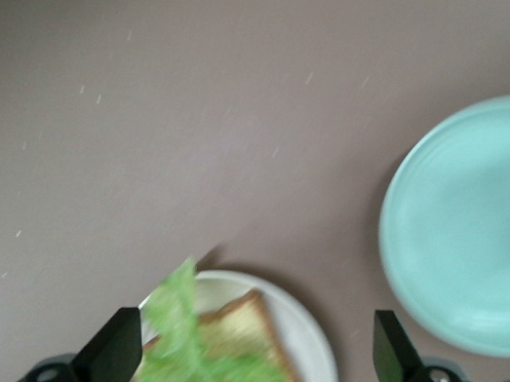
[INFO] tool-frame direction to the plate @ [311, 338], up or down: down
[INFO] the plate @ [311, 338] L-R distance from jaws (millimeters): 33 to the right
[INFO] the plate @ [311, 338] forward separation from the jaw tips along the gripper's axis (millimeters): 170
